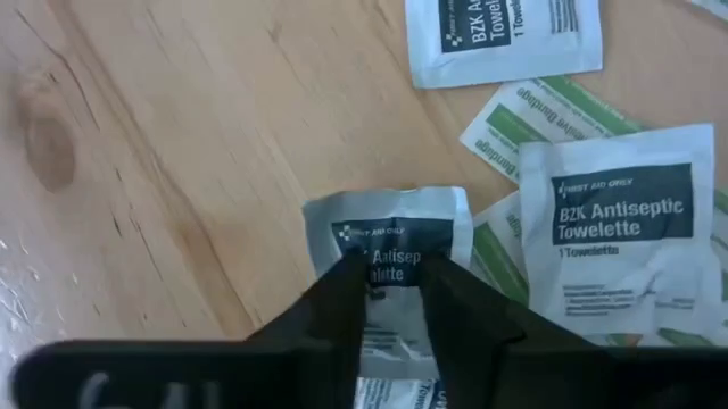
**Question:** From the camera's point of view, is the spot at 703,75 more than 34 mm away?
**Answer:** Yes

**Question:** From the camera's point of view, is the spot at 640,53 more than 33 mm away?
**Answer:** Yes

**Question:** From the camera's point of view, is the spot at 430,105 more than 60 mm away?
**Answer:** Yes

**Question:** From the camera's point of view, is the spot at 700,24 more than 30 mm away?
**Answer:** Yes

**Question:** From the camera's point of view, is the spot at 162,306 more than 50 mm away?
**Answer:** Yes

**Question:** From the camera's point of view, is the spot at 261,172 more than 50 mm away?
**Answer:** Yes

